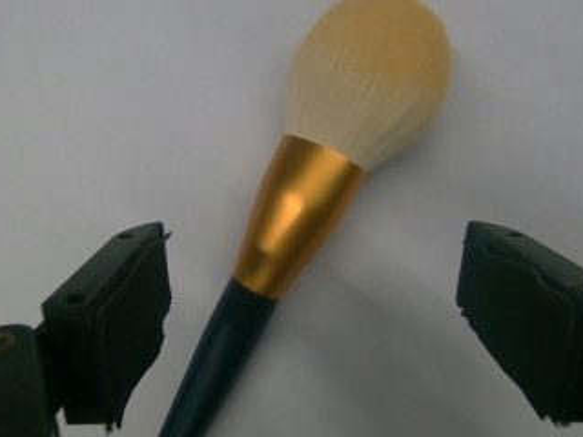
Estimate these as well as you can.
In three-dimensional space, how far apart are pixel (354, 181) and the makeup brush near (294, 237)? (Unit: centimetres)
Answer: About 2.4 cm.
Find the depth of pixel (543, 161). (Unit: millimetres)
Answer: About 132 mm.
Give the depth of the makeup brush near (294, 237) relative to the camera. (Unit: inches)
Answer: About 4.5 in.
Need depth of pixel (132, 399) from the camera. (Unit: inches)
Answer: About 5.4 in.
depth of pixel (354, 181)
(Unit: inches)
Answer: About 4.6 in.
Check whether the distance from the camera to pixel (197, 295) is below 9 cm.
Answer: No.
